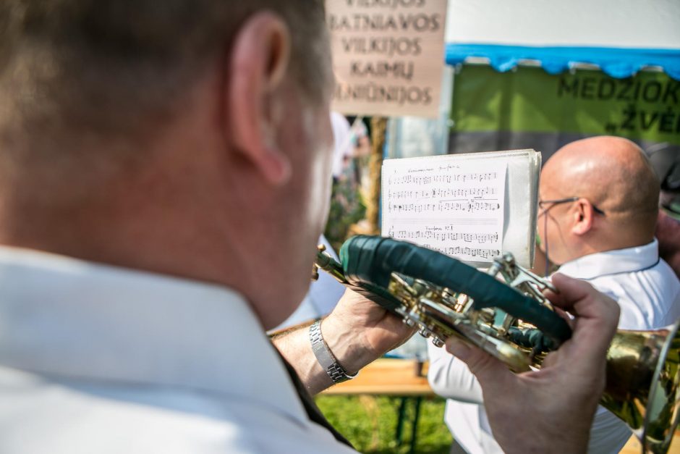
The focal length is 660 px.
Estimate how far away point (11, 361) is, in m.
0.432
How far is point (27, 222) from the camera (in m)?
0.436
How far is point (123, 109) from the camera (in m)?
0.431
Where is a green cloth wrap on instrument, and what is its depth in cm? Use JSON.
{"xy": [442, 272], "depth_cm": 54.8}
